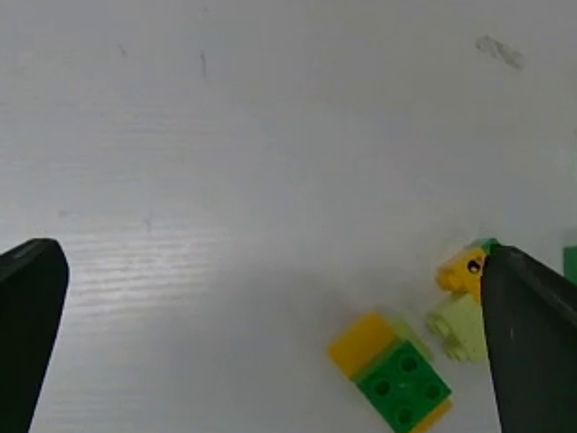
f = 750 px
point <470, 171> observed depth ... 42.7 cm.
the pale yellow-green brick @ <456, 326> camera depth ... 38.7 cm.
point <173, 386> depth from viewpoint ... 40.1 cm.
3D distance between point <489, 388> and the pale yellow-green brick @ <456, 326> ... 5.4 cm.
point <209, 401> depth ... 40.2 cm.
